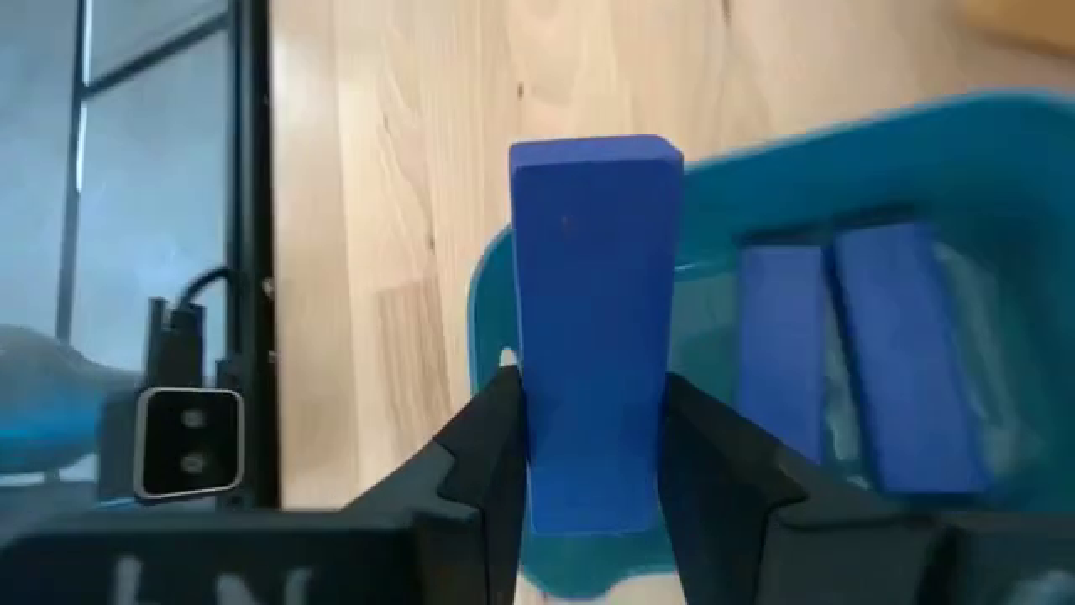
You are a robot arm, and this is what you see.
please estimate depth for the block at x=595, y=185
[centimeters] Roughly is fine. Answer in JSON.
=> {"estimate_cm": 7}
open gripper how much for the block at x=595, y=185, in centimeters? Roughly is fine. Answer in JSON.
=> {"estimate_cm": 2}
